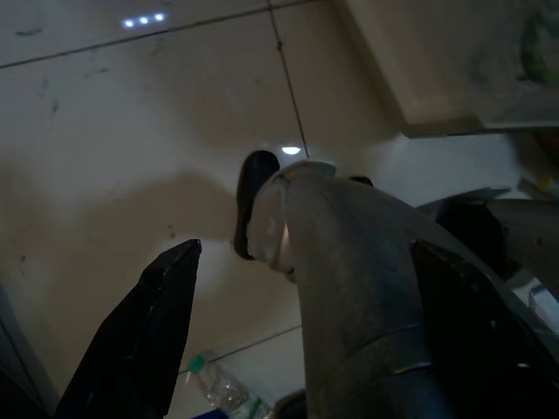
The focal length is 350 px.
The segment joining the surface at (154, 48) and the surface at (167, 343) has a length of 56.4 cm.
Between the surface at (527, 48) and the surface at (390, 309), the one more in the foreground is the surface at (390, 309).
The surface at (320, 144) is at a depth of 61.0 cm.
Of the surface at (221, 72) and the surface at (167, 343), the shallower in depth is the surface at (167, 343).
